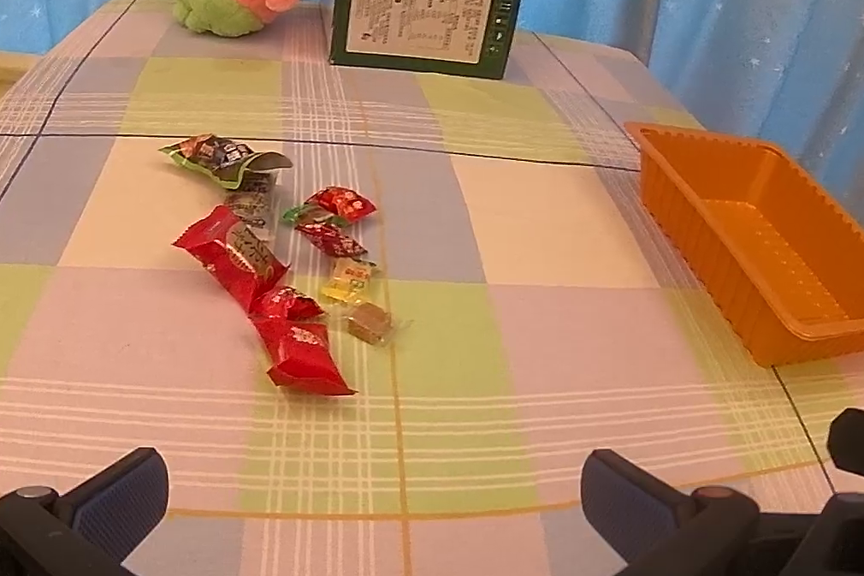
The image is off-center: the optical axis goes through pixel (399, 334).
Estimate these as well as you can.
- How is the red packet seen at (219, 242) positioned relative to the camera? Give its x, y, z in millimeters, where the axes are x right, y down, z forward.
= (-93, -34, 373)
